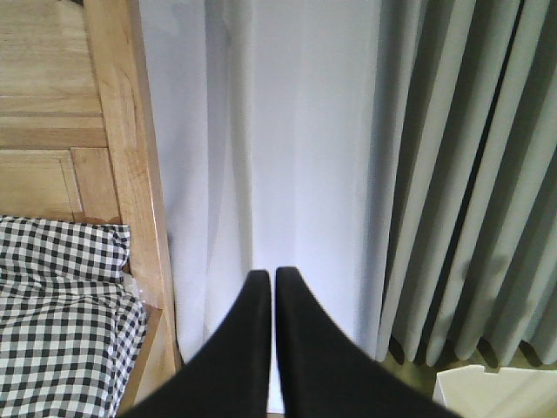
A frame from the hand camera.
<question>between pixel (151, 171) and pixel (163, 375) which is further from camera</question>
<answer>pixel (163, 375)</answer>
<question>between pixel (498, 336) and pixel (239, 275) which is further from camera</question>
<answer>pixel (498, 336)</answer>
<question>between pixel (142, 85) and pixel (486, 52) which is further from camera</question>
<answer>pixel (486, 52)</answer>
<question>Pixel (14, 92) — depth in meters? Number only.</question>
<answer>0.676</answer>
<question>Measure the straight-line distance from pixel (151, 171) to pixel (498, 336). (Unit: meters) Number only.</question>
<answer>1.053</answer>
